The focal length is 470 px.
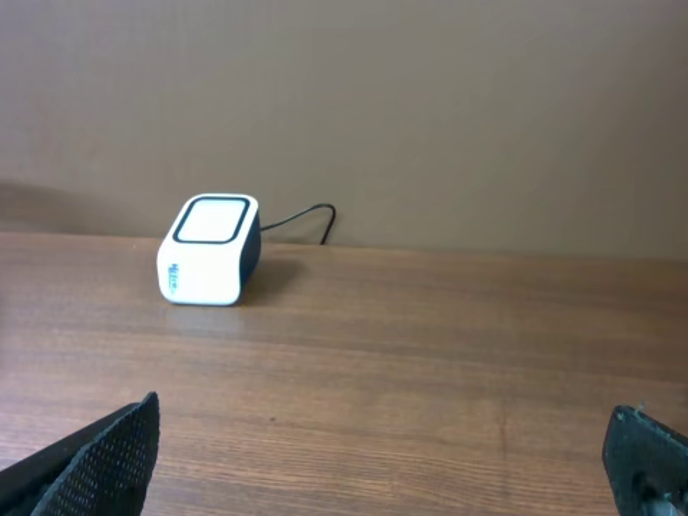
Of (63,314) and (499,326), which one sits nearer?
(499,326)

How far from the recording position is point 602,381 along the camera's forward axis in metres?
0.379

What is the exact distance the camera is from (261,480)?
0.307 m

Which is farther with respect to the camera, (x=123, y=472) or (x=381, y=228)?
(x=381, y=228)

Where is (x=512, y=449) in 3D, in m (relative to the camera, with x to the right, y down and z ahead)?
(0.119, 0.135, 0.320)

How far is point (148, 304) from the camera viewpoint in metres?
0.518

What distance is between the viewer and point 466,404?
361mm

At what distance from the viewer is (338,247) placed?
64.5 centimetres

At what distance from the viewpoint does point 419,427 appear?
342 mm

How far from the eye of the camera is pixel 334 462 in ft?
1.041

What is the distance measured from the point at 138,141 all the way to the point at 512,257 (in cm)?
52.3

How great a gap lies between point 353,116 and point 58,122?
0.398m

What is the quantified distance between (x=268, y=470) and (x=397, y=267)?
323 millimetres

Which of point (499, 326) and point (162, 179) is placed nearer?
point (499, 326)

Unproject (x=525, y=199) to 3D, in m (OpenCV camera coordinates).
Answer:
(0.237, -0.076, 0.588)

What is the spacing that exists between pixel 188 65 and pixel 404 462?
518 mm

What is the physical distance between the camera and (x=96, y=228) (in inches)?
27.99

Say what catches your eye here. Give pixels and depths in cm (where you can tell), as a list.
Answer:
- thin cable [333,215]
- scanner [209,250]: 49.7 cm
